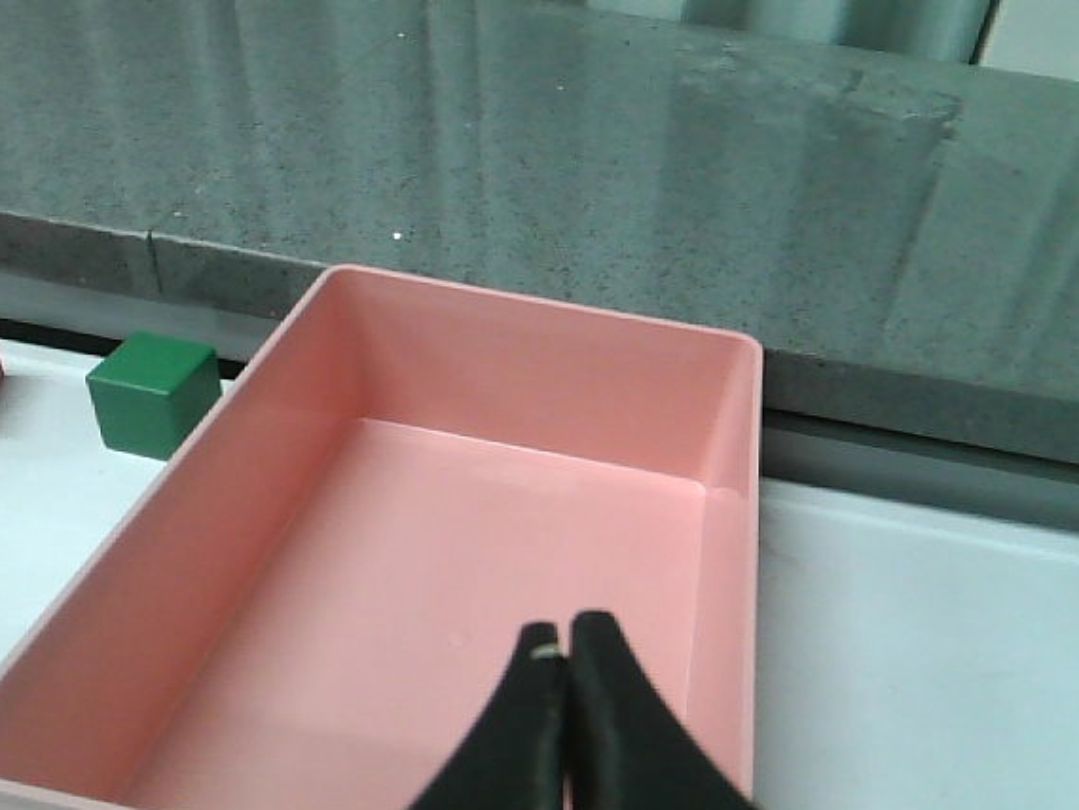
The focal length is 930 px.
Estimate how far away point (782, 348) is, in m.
0.51
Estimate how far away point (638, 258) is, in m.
0.57
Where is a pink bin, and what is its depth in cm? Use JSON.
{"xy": [742, 406], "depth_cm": 49.1}
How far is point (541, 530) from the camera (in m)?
0.51
